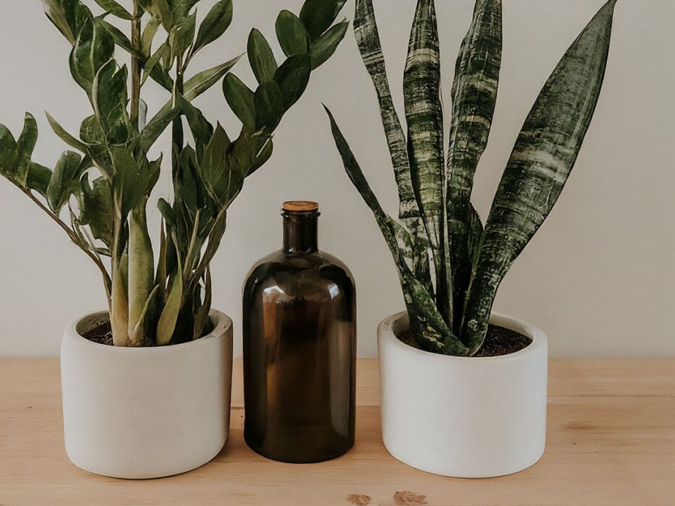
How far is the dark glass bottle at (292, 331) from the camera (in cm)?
63.3
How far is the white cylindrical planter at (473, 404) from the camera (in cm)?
59.7
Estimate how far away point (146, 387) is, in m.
0.60
